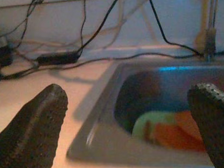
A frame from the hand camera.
Can you tell me whether the surface at column 31, row 102 or the power strip @ column 56, row 57 is closer to the camera?
the surface at column 31, row 102

Is the surface at column 39, row 42 nearer to the point the photo was taken from than the surface at column 203, row 40? True or false?
false

i need the depth for the surface at column 73, row 80
about 50.3 cm

Check: the surface at column 4, row 46 nearer than 31 cm to camera? True or false?
false

From where the camera is, is the surface at column 94, row 96 the more distant one compared to the surface at column 10, row 47? True or false?
false

need distance the power strip @ column 56, row 57 to the surface at column 203, row 40
about 46.3 cm

